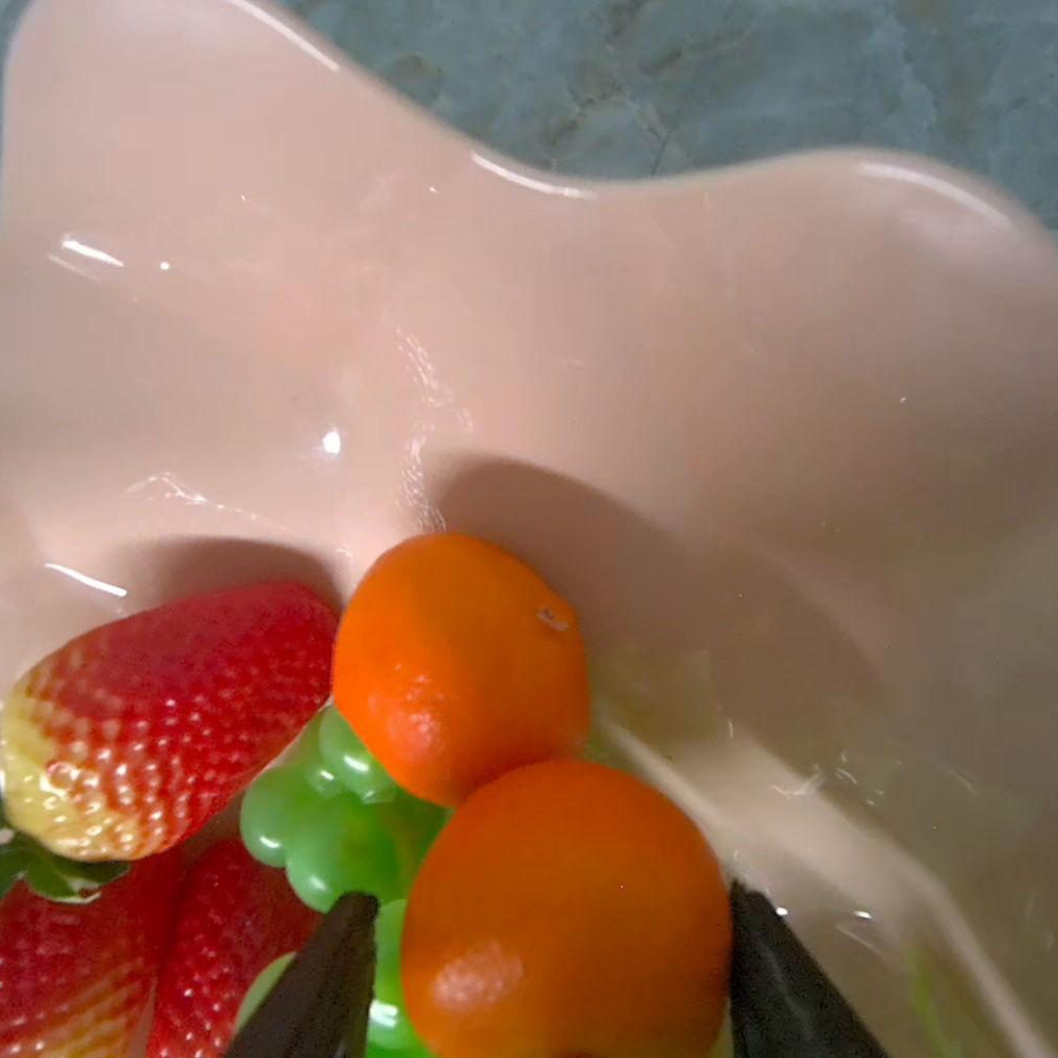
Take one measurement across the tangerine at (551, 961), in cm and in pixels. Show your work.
True span: about 4.0 cm
Opposite edges: (400, 961), (730, 961)
Span in the image = 730 - 400 = 330 px
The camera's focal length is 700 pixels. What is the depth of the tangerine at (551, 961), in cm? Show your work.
Distance = focal length * true span / span in the image = 700 * 4.0 / 330 = 8.5 cm
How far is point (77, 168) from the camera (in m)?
0.09
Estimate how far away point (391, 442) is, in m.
0.12
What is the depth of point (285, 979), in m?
0.08
